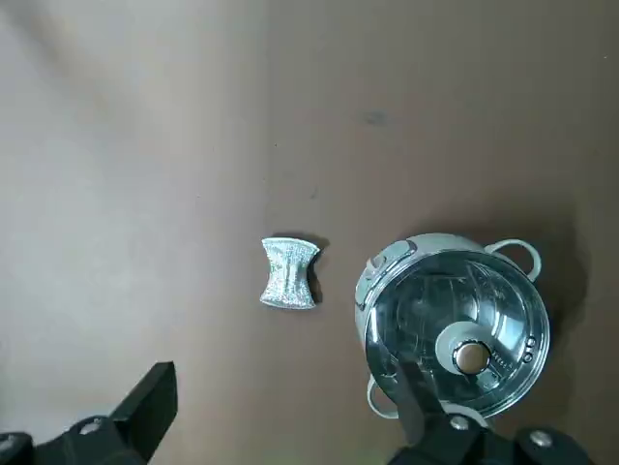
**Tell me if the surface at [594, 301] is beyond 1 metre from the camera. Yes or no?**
No

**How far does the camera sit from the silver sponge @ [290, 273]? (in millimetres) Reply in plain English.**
From where the picture was taken, the silver sponge @ [290, 273] is about 610 millimetres away.

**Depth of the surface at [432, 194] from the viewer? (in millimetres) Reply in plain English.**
The range from the camera to the surface at [432, 194] is 593 millimetres.

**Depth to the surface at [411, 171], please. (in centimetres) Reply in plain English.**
Relative to the camera, the surface at [411, 171] sits at a depth of 59 centimetres.

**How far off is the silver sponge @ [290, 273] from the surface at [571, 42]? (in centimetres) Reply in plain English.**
Going straight from the surface at [571, 42] to the silver sponge @ [290, 273] covers 55 centimetres.

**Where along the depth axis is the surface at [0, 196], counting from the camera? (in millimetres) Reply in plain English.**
Relative to the camera, the surface at [0, 196] sits at a depth of 637 millimetres.

